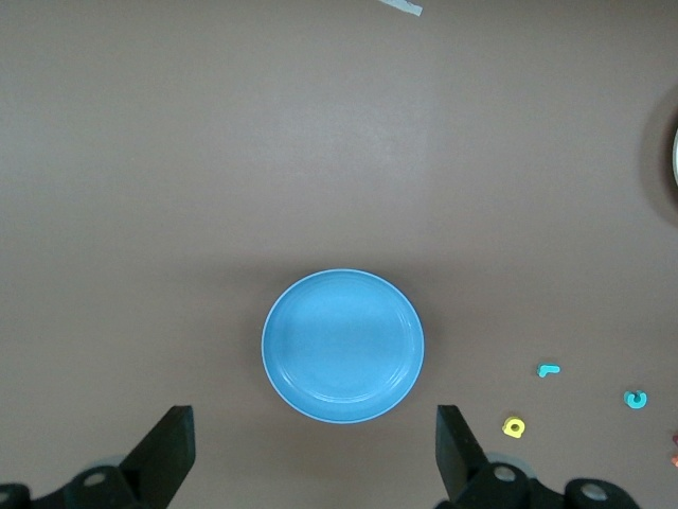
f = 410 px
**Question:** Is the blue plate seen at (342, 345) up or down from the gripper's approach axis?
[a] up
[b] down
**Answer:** b

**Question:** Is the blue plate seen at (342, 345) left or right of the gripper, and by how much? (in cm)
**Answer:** 1.0 cm to the right

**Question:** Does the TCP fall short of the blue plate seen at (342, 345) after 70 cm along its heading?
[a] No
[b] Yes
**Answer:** a

